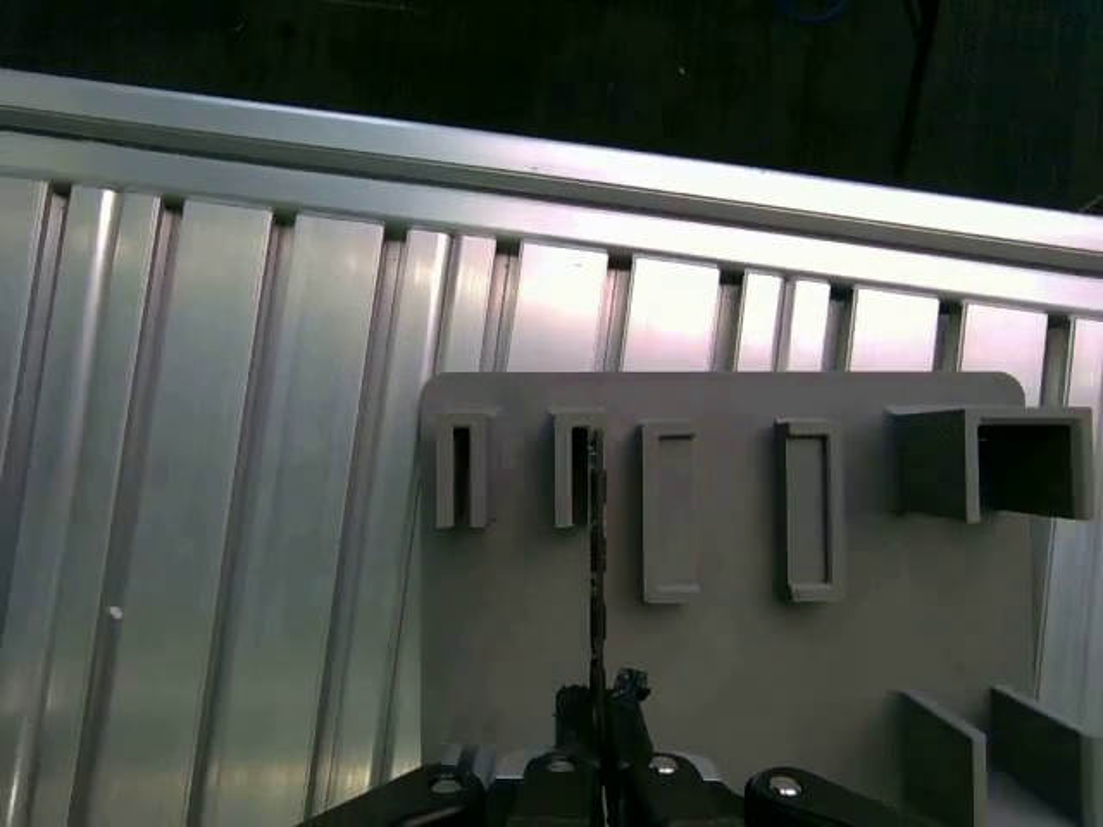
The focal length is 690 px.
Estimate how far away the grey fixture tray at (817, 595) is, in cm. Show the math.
Physical size ≈ 20.6 cm
Edges: (423, 598), (1029, 598)
Size in the image = 1029 - 423 = 606 px
Depth = focal length × physical size / size in the image = 690 × 20.6 / 606 = 23.5 cm
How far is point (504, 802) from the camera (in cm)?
10.9
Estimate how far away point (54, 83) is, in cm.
23.1
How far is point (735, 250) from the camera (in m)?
0.237
